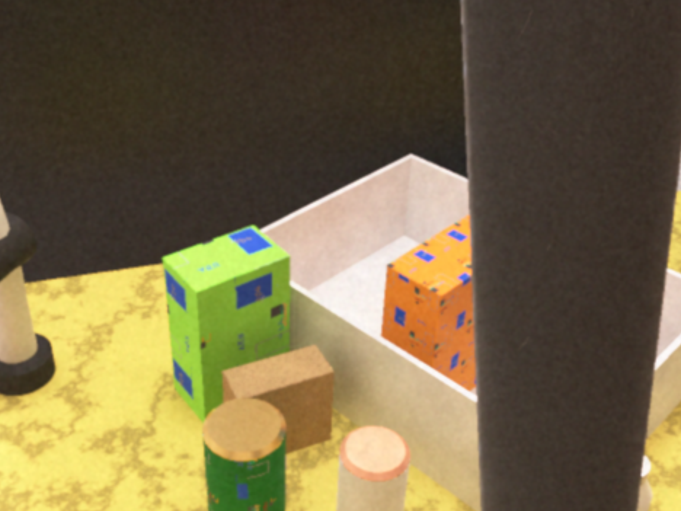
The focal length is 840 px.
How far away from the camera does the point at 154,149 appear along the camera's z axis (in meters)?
1.163

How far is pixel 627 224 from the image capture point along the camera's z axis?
252 millimetres

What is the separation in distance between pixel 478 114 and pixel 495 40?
28 millimetres

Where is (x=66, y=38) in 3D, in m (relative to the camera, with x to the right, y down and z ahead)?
(-0.345, -0.273, 1.042)

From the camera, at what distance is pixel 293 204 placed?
1.286 meters

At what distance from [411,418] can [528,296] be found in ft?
1.694

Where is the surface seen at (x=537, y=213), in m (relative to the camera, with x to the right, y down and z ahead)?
(0.059, -0.013, 0.252)

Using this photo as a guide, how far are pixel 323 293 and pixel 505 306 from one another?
2.391ft

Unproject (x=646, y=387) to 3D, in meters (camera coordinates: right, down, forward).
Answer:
(0.109, 0.047, 0.304)

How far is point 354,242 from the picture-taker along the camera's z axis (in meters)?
1.036

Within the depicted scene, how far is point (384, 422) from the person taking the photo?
0.802 metres

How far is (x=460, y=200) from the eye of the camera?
102.3cm

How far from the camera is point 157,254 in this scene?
1261 millimetres

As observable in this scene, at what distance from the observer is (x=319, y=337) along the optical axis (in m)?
0.822

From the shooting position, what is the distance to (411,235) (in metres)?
1.108
